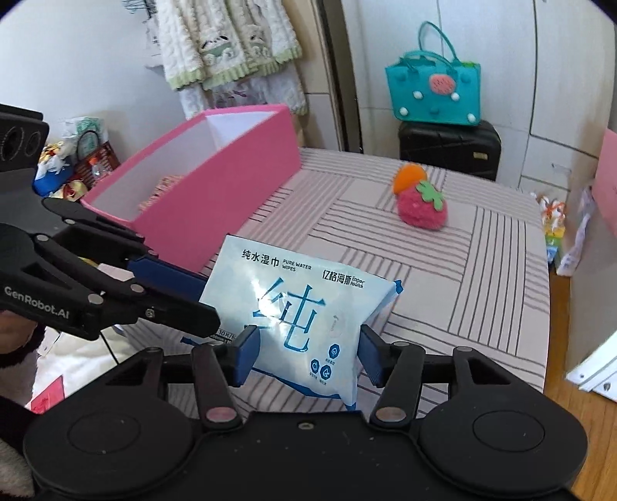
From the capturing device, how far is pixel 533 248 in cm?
25.8

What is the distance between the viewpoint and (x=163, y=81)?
46.31 inches

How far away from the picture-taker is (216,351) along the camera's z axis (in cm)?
10.2

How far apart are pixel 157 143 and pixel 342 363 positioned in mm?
456

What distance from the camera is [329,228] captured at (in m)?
0.337

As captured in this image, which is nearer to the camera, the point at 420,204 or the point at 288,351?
the point at 288,351

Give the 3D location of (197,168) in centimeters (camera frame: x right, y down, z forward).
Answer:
(-11.4, -10.5, 27.6)

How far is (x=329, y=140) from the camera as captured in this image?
134.5 centimetres

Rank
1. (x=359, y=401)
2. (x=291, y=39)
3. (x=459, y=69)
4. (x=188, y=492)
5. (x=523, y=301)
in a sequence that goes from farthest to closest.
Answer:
(x=291, y=39)
(x=459, y=69)
(x=523, y=301)
(x=359, y=401)
(x=188, y=492)

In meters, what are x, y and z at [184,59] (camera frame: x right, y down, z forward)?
(-0.400, -0.691, 0.706)

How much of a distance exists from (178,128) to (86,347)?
22.37 inches

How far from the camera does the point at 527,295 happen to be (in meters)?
0.224

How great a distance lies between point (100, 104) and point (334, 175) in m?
1.354

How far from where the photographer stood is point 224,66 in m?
0.812

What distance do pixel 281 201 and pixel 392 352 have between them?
0.327 m

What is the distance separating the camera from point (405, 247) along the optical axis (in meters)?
0.296

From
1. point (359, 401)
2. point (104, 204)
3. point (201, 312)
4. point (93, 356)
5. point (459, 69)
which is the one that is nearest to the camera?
point (201, 312)

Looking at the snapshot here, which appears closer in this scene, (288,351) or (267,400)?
(288,351)

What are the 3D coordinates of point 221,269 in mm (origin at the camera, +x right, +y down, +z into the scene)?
(-53, 1, 178)

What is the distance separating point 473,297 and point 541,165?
1.022 meters

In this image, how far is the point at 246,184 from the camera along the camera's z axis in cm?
35.2

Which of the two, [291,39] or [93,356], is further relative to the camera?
[291,39]

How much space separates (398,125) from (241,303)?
110.5 cm
